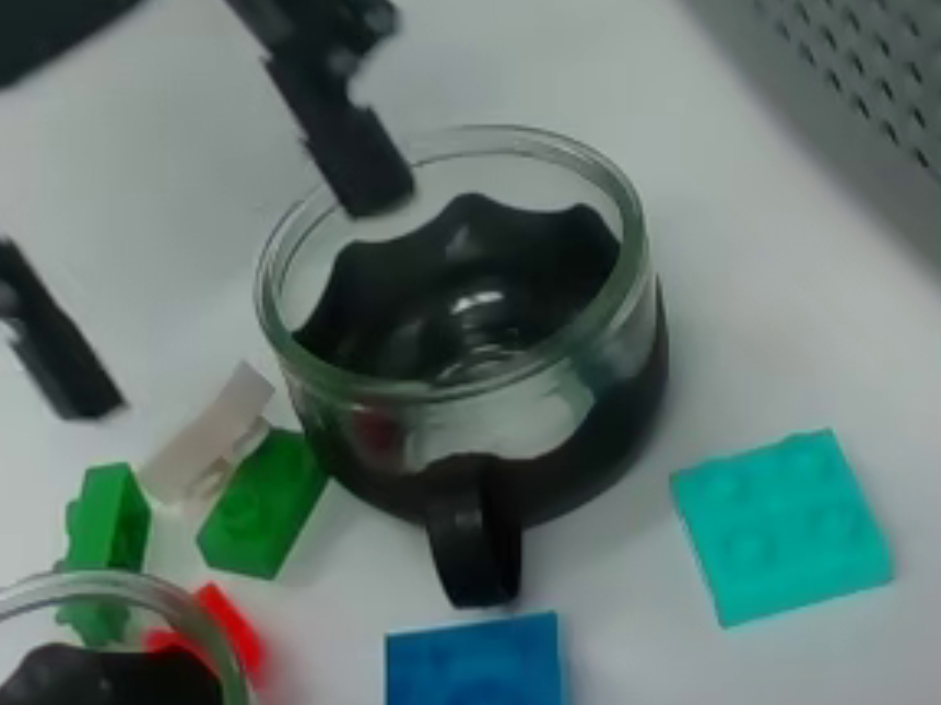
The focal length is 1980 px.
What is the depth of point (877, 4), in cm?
36.7
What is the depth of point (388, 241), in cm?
41.2
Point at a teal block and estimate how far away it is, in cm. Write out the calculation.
Position in the image: (781, 529)
Edge pixels: (701, 555), (863, 501)
Size in pixels = sqrt((863 - 701)^2 + (555 - 501)^2) = 171 px
Actual size ≈ 3.1 cm
Depth = focal length * actual size / size in pixels = 1980 * 3.1 / 171 = 35.9 cm
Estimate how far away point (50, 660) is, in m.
0.356
